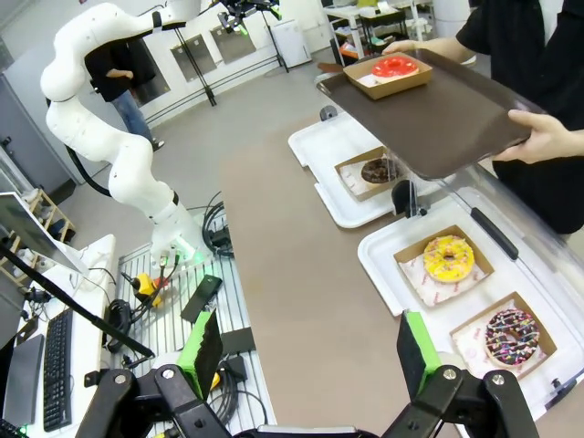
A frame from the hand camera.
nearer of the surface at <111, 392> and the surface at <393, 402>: the surface at <111, 392>
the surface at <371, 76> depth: 612 millimetres
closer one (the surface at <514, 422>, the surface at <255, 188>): the surface at <514, 422>
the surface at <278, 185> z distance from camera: 897 millimetres
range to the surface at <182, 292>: 943 millimetres
